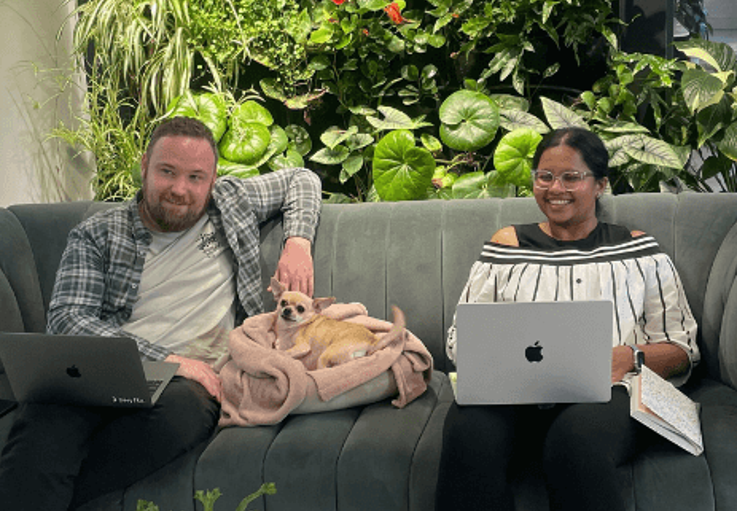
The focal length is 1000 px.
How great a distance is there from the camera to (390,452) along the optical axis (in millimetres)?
2194

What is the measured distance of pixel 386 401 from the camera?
2473mm

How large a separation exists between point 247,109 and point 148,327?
4.08 feet

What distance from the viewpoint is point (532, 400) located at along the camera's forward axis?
6.90 feet

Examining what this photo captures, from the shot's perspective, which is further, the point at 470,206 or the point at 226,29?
the point at 226,29

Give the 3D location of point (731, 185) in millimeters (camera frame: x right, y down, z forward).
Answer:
(1310, -254, 3618)

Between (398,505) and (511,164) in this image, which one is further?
(511,164)

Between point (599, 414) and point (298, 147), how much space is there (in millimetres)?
2101

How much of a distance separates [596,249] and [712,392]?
439 millimetres

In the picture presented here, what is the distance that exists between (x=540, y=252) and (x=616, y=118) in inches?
54.8

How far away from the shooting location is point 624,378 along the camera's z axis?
2230 millimetres

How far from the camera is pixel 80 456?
2.16 m

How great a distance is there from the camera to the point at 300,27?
12.1 feet

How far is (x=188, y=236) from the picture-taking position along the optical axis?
2712mm

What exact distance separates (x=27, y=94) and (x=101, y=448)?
1.89 metres

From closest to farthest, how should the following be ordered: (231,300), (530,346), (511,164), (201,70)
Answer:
(530,346), (231,300), (511,164), (201,70)

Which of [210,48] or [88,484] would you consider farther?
[210,48]

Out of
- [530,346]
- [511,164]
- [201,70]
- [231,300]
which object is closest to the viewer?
[530,346]

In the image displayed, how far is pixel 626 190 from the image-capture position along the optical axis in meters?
3.57

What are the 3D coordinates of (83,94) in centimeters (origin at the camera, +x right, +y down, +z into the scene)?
(-114, -65, 398)

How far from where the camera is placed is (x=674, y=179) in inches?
141

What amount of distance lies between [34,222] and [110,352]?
42.5 inches

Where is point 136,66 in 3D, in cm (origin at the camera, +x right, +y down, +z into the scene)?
(-86, -70, 368)
